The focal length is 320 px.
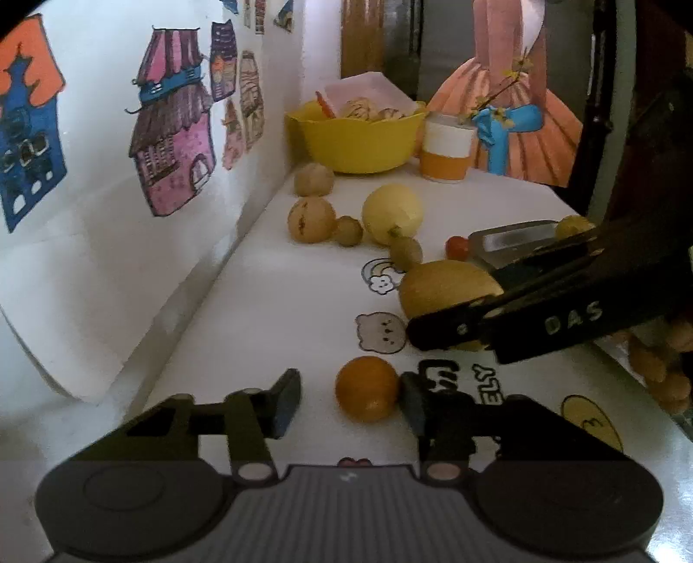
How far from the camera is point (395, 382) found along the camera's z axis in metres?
0.148

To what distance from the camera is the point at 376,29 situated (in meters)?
0.422

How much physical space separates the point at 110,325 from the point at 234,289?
125 mm

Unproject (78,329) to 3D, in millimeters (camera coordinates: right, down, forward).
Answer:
(-108, 12, 94)

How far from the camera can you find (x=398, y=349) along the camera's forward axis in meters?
0.193

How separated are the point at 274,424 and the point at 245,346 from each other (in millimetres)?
90

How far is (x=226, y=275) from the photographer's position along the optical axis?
0.248 metres

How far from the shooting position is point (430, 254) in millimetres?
288

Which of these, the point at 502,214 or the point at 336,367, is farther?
the point at 502,214

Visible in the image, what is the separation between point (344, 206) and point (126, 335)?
0.291 meters

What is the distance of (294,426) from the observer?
0.149 m

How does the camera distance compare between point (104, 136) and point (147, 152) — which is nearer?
point (104, 136)

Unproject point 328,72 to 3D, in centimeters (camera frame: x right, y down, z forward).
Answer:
(-3.8, -41.8, 48.4)

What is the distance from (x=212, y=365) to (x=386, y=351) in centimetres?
10.5

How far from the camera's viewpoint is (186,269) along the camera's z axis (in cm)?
17.8

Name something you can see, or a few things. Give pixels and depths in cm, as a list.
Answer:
- small orange (367, 389): 14.2 cm
- white tabletop (268, 312): 21.5 cm

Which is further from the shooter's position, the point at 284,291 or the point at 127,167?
the point at 284,291

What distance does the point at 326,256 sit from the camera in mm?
276
